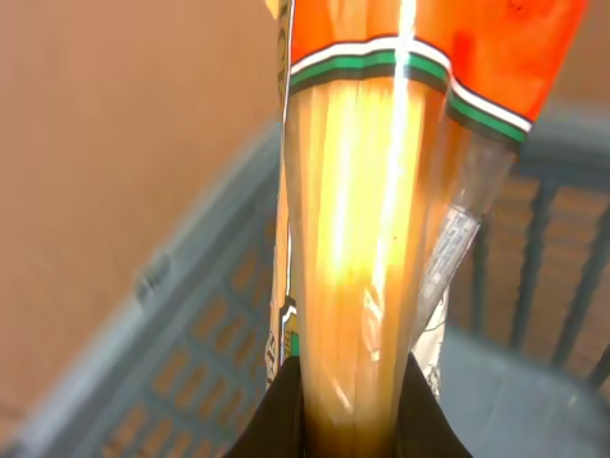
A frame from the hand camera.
Prompt: Point (115, 426) further away than point (370, 276)? Write 1 for yes and 0 for no.
Response: 1

Prompt: Am I right that point (566, 358) is closer to the camera than point (141, 297), or not? Write 1 for yes and 0 for no.
Response: 0

Prompt: What's the straight distance from point (141, 297) over to point (472, 288)?
Response: About 25 cm, straight-line.

